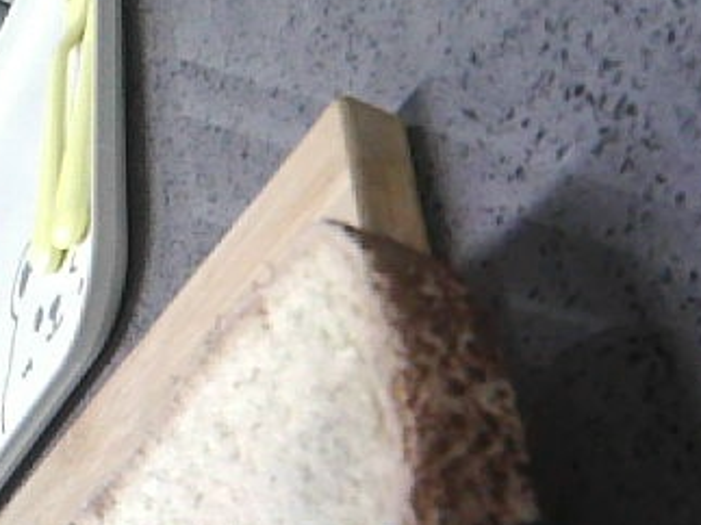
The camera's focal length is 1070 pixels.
the spot at pixel (452, 283)-the spot at pixel (228, 330) closer to camera: the spot at pixel (452, 283)
nearest pick (the spot at pixel (96, 81), the spot at pixel (328, 50)): the spot at pixel (328, 50)
the spot at pixel (328, 50) ↔ the spot at pixel (228, 330) distance: 5 in
direct distance the spot at pixel (452, 283)–the spot at pixel (239, 148): 7 in
range to the spot at pixel (626, 300): 6 in
distance the spot at pixel (626, 300) to the spot at pixel (96, 81): 11 in
